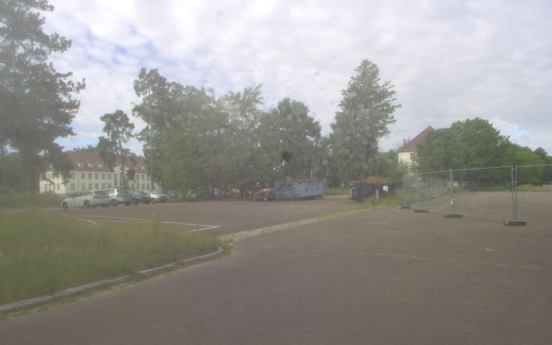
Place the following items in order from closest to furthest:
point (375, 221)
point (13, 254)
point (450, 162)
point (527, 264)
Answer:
point (13, 254) < point (527, 264) < point (375, 221) < point (450, 162)

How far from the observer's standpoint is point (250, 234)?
523 inches

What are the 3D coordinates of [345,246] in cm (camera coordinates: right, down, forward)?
(170, 177, 963)

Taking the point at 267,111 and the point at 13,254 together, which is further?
the point at 267,111

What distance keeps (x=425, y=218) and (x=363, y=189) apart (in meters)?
14.7

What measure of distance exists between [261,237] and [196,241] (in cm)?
272

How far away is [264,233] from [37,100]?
60.3ft

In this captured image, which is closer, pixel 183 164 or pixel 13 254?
pixel 13 254

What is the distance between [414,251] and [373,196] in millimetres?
21040

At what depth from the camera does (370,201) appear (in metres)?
28.5

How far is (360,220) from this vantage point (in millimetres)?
16617

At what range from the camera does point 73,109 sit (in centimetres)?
2461

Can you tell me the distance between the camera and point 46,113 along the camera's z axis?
20681 millimetres

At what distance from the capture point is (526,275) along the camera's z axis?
262 inches

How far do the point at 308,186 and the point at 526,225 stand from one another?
23.8 meters

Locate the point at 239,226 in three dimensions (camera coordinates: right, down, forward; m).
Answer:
(-1.43, 2.00, 14.92)

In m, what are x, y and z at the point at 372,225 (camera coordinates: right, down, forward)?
(3.60, 1.91, 14.74)

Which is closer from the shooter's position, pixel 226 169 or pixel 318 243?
pixel 318 243

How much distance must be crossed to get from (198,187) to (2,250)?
32837mm

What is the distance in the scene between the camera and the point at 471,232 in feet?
40.4

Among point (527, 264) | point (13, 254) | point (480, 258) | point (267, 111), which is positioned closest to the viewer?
point (13, 254)

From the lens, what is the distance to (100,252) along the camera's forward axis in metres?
7.32

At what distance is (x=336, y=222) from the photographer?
1601 centimetres
